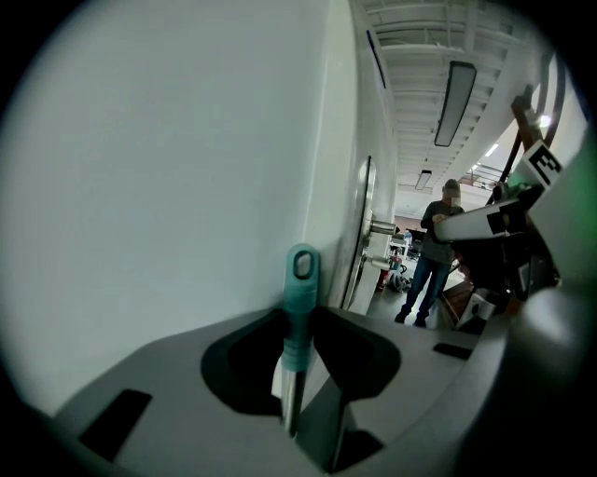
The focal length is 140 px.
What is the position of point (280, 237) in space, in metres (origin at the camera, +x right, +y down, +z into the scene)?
(-0.013, -0.001, 0.097)

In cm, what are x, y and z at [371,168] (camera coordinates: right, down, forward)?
(13.3, -13.0, 22.5)

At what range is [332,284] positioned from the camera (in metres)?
0.113

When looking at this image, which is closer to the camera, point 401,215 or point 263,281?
point 263,281

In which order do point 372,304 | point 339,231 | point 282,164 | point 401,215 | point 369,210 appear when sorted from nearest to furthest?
point 282,164 → point 339,231 → point 369,210 → point 372,304 → point 401,215

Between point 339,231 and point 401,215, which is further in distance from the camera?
point 401,215

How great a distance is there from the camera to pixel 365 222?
0.240 meters

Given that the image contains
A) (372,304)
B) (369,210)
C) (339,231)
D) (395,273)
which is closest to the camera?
(339,231)

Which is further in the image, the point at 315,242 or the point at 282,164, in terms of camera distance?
the point at 315,242

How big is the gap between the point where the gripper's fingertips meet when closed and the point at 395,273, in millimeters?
2991

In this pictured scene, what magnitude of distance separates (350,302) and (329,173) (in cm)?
26.7

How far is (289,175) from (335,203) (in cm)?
4.0

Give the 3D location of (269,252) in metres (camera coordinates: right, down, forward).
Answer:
(-0.020, 0.009, 0.094)

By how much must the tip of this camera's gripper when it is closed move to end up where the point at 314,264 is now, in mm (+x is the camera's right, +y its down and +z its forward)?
(4, -35, -8)

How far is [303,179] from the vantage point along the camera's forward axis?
100 mm

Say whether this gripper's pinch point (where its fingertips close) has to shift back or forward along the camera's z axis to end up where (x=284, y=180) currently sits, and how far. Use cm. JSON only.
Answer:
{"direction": "back", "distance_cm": 2.0}

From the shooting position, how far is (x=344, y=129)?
0.333 feet

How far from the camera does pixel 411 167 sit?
2541 mm

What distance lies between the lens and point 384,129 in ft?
1.235

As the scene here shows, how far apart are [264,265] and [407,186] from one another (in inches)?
201.57

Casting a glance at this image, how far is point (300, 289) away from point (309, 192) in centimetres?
7.3

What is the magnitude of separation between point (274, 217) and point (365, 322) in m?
0.085

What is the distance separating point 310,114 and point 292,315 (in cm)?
15.8

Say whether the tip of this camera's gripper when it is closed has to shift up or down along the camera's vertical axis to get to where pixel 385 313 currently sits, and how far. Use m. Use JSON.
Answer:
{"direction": "down", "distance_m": 0.984}

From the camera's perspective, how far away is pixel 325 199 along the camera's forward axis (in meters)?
0.105

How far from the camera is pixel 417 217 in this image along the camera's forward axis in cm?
592.4

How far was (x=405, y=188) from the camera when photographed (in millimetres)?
3737
